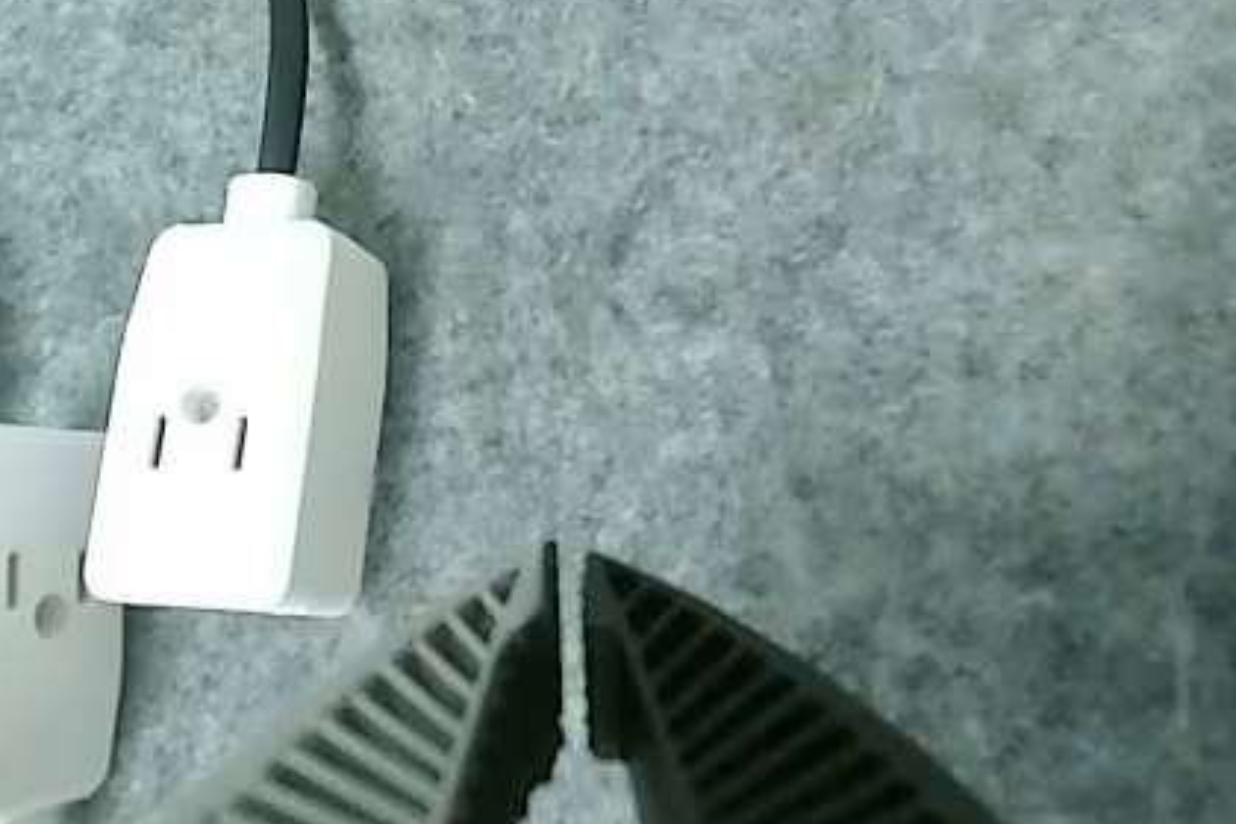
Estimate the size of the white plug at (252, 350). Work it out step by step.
Actual size ~ 5.6 cm
Edges: (220, 606), (275, 175)
Apparent size = sqrt((275 - 220)**2 + (606 - 175)**2) = 434 px
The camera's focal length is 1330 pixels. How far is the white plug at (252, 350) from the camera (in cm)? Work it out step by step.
Depth = focal length * actual size / apparent size = 1330 * 5.6 / 434 = 17.2 cm
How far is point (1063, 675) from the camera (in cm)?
14.4
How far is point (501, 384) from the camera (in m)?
0.18
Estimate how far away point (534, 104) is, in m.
0.18
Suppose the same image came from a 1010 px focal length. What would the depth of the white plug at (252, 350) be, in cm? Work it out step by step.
Depth = focal length * actual size / apparent size = 1010 * 5.6 / 434 = 13.0 cm
